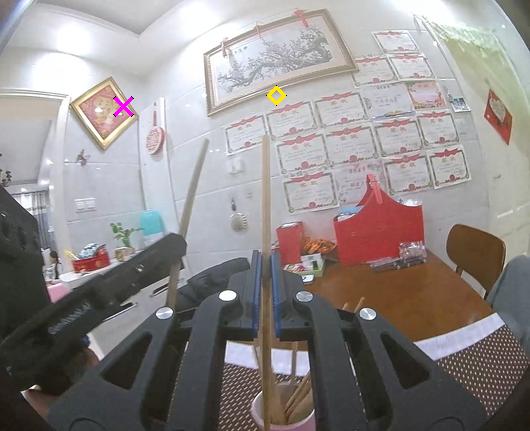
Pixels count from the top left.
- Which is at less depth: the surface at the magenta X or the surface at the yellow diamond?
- the surface at the yellow diamond
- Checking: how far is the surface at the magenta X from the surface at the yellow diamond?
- 1353 mm
